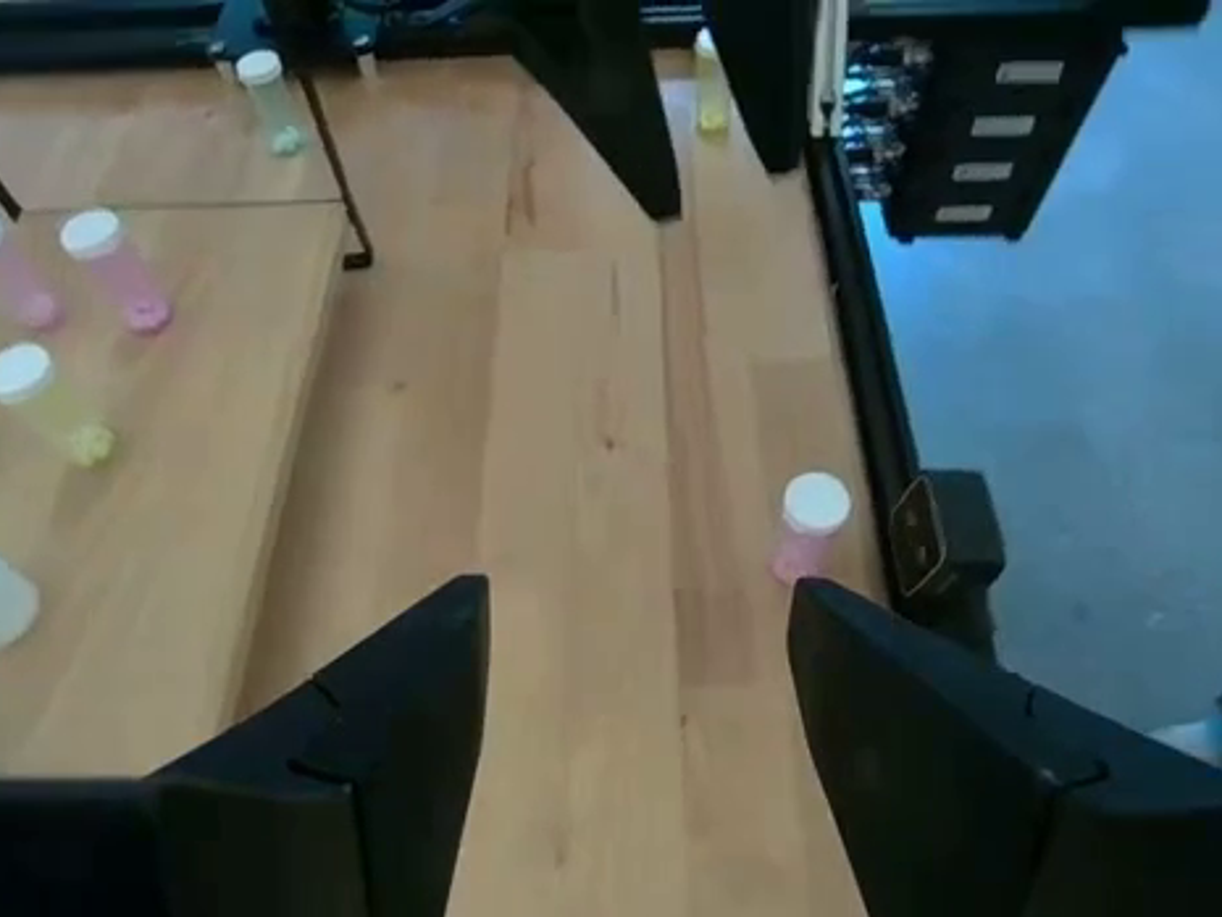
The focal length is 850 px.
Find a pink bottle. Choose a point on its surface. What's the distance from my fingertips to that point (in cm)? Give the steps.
Where the fingertips would meet: at (641, 628), depth ≈ 11.0 cm
Pink bottle: at (90, 237), depth ≈ 39.0 cm
Forward = object depth - fingertip depth = 39.0 - 11.0 = 28.0 cm
Right of the fingertips ≈ -22.8 cm
Down from the fingertips ≈ -13.1 cm
Distance = √(forward² + right² + down²) = √(28.0² + (-22.8)² + (-13.1)²) = 38.4 cm
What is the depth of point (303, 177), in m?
0.569
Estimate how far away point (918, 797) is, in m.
0.074
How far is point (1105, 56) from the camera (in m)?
0.604
